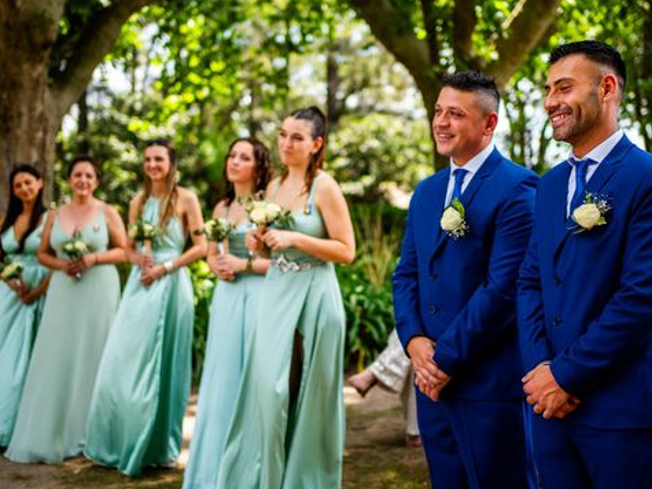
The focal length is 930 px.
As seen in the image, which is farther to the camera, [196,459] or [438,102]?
[196,459]

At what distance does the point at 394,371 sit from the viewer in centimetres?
779

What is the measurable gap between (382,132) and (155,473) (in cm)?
2419

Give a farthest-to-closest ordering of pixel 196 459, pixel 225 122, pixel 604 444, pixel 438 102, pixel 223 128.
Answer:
pixel 223 128
pixel 225 122
pixel 196 459
pixel 438 102
pixel 604 444

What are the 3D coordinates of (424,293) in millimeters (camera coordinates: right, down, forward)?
(424, 209, 3982)

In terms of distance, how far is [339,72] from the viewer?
36.1m

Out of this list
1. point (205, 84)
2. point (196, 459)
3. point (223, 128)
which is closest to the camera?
point (196, 459)

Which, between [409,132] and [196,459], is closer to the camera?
[196,459]

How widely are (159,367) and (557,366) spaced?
487 centimetres

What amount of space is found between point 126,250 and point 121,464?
1744 millimetres

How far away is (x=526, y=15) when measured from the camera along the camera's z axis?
1117cm

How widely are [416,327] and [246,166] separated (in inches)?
127

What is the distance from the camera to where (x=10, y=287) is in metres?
8.40

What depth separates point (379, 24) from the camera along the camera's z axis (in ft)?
39.0

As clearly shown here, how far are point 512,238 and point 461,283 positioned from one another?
281 mm

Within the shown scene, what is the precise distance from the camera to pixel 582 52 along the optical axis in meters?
3.20

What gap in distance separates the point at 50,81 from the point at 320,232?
750 cm

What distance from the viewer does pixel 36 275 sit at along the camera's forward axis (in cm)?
846

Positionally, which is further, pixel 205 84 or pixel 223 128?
pixel 223 128

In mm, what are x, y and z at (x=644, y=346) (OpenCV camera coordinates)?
(1059, 340, 3078)

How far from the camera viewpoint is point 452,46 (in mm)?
12147

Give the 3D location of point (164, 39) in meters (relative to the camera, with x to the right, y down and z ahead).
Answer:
(-2.81, -3.56, 16.13)

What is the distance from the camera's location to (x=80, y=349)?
798cm
